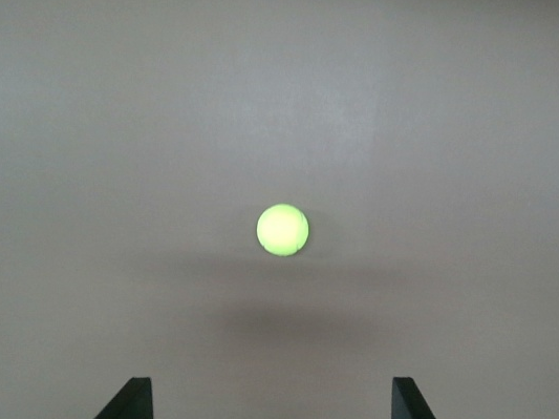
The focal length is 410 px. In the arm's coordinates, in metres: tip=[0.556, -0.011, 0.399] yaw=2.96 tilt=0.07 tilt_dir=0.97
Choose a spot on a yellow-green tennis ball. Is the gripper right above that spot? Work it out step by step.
Yellow-green tennis ball: pixel (282, 228)
Where the gripper would land: (298, 237)
Offset right in the picture: about -0.020 m
Offset up in the picture: about 0.013 m
Picture right, in the arm's axes = (cos(yaw), sin(yaw)) = (cos(2.96), sin(2.96)) = (-0.984, 0.181)
Picture up, in the arm's axes = (-sin(yaw), cos(yaw)) = (-0.181, -0.984)
Move = offset right * picture right + offset up * picture up = -0.020 * (-0.984, 0.181) + 0.013 * (-0.181, -0.984) = (0.017, -0.016) m
Goal = tip + move = (0.556, -0.011) + (0.017, -0.016) = (0.573, -0.027) m
Length of the move = sqrt(0.017^2 + (-0.016)^2) = 0.023 m
Lined up (within 0.02 m)? 0.023 >= 0.02, so no
